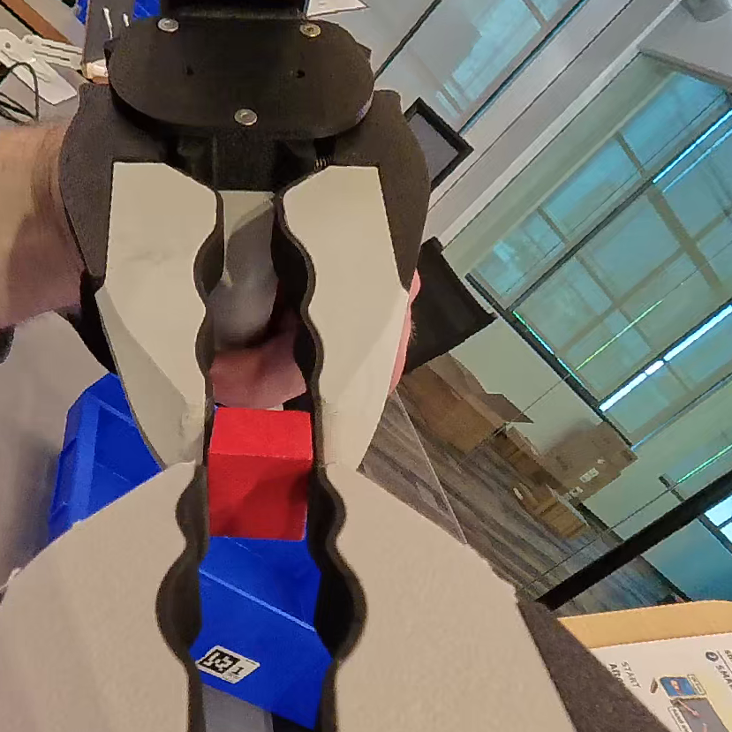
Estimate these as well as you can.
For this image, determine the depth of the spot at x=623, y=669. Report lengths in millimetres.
400 millimetres
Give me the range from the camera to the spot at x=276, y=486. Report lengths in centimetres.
13.7 centimetres
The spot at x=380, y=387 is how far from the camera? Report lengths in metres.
0.170 metres
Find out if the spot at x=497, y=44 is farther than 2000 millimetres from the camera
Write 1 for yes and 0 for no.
1
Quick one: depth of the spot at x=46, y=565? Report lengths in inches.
3.5 inches
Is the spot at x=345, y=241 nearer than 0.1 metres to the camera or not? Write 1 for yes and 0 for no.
0
